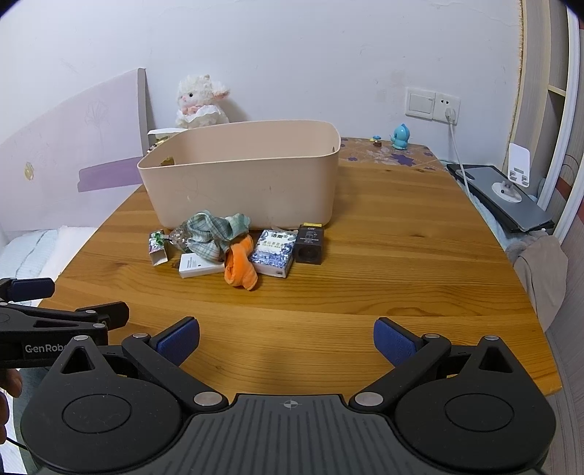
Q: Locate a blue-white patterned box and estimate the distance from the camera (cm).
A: (274,252), 34.0 centimetres
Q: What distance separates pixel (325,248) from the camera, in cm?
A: 37.4 centimetres.
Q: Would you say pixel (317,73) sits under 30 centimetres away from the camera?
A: No.
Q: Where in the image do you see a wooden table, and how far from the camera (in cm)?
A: (365,285), 32.2 centimetres
